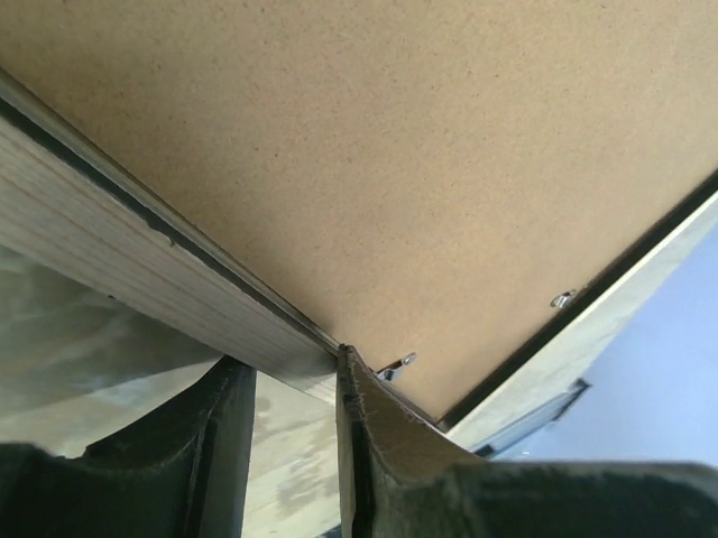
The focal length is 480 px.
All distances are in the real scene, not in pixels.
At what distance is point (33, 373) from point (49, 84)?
0.229ft

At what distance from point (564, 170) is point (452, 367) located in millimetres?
109

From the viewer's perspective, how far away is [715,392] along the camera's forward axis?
1.818 feet

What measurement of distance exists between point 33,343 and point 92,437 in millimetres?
45

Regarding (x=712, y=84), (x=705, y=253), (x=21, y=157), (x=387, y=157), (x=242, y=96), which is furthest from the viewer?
(x=705, y=253)

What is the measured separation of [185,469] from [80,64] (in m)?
0.06

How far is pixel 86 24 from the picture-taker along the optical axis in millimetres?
66

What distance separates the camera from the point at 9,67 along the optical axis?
65mm

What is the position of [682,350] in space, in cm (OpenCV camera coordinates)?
(36.6, 9.2, 57.1)

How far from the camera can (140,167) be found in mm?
87

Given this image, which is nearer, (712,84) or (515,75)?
(515,75)

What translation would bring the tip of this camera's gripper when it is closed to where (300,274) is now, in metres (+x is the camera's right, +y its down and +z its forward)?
(0.003, -0.024, -0.015)

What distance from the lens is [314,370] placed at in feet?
0.50

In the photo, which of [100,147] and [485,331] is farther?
[485,331]

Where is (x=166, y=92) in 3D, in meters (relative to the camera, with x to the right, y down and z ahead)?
(-0.033, -0.031, 0.081)

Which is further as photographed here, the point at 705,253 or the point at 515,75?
the point at 705,253

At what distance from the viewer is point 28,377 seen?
0.346ft

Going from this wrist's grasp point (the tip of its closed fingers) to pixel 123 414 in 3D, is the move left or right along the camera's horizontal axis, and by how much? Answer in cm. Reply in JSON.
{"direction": "left", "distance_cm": 4.9}

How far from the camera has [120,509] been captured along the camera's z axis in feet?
0.15

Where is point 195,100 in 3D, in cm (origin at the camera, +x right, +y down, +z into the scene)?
(-2.9, -3.0, 8.5)

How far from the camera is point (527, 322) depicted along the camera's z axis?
0.27 meters

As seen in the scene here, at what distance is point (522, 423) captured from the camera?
1.811ft

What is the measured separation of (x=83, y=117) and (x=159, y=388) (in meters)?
0.09

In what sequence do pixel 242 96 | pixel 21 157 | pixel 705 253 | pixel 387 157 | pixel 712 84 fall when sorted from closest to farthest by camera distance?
pixel 21 157 → pixel 242 96 → pixel 387 157 → pixel 712 84 → pixel 705 253

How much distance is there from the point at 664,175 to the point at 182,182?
247 mm

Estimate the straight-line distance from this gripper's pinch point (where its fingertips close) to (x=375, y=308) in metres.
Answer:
0.03

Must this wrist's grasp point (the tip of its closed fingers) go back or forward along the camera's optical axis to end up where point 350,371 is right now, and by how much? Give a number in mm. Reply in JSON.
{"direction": "back", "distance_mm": 32}
